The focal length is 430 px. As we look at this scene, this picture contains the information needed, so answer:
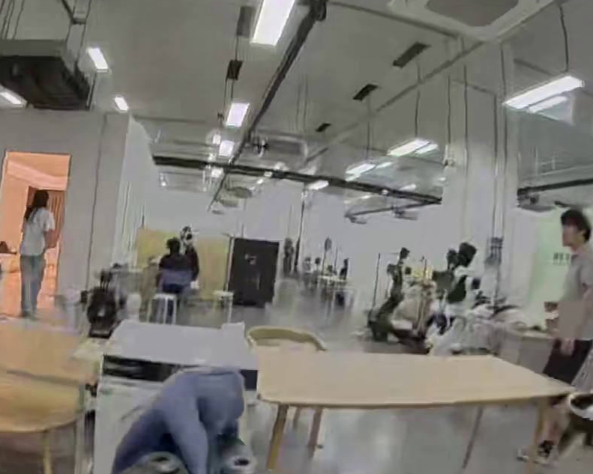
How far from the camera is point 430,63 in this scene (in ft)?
24.406

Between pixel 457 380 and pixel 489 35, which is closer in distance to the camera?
pixel 457 380

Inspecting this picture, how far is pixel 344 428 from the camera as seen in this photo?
123.38 inches

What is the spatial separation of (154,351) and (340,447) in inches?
74.32

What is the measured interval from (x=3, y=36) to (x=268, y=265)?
19.744ft

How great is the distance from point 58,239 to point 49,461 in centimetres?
496.6

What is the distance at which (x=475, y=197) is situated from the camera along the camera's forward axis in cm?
638.9

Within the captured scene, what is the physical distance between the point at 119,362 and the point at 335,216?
6.988 meters

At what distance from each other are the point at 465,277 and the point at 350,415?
1779 mm

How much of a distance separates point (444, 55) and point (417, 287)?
405.8 cm

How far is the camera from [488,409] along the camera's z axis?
3767 millimetres

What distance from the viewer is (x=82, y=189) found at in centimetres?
573.1

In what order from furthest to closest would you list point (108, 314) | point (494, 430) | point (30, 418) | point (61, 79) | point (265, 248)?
point (265, 248) → point (61, 79) → point (494, 430) → point (108, 314) → point (30, 418)

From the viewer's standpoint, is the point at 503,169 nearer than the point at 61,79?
No

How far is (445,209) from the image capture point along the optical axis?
269.40 inches

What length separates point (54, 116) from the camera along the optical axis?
5583mm

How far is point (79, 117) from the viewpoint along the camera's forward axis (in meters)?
5.698

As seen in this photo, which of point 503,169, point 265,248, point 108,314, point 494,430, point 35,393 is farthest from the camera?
point 265,248

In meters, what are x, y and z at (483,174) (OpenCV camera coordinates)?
(3.005, -0.989, 6.431)

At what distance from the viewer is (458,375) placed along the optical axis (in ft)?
6.990

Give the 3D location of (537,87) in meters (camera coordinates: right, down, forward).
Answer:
(2.880, -1.711, 4.385)

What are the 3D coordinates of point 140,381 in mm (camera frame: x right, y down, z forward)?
(-534, 513, 1368)

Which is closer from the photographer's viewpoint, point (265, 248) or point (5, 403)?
point (5, 403)
